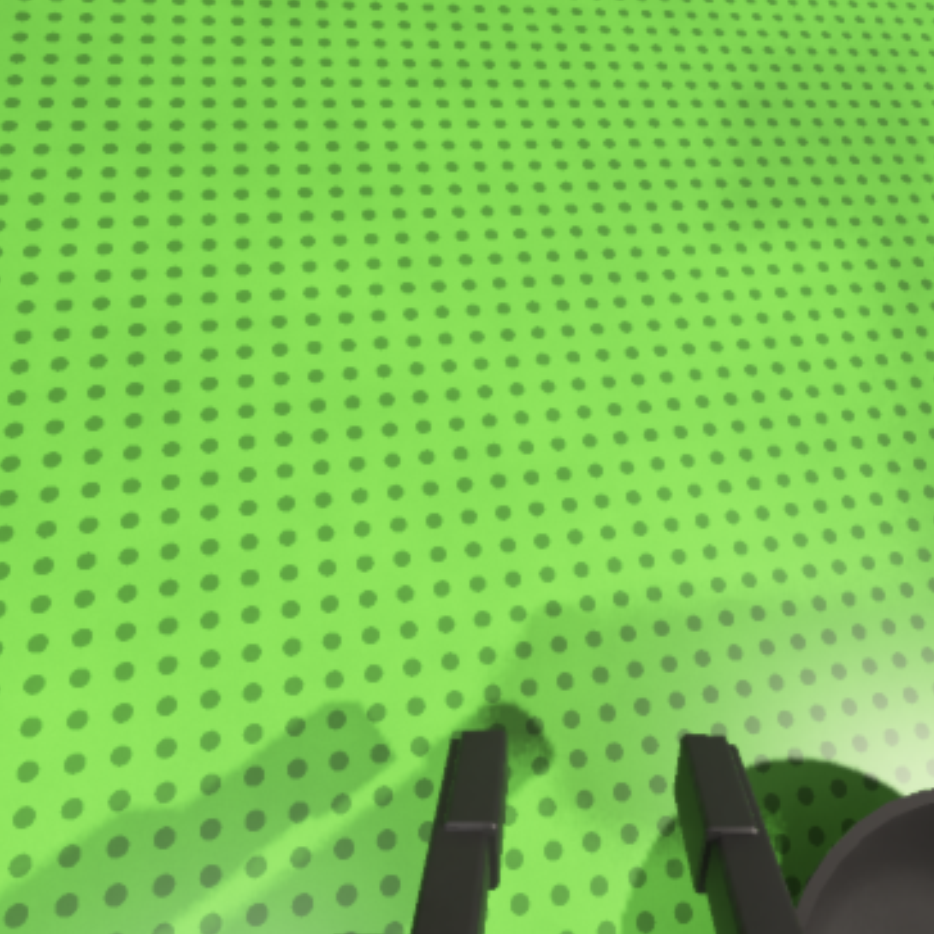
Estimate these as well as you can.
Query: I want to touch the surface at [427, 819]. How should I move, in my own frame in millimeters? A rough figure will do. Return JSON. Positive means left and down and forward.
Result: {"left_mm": 39, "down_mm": 33, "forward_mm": 13}
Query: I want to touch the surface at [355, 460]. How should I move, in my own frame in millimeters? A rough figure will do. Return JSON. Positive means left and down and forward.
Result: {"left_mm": 65, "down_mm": -39, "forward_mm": 74}
